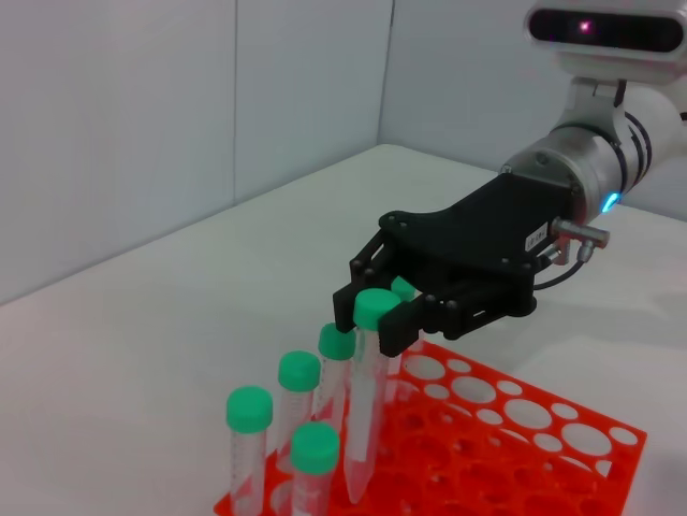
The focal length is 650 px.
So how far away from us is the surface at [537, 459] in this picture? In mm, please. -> 383
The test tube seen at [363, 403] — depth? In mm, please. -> 328
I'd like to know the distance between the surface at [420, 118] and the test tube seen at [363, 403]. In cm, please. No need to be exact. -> 77
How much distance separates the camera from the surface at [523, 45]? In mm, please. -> 913
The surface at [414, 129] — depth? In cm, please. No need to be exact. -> 104
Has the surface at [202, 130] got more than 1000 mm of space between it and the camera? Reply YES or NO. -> NO
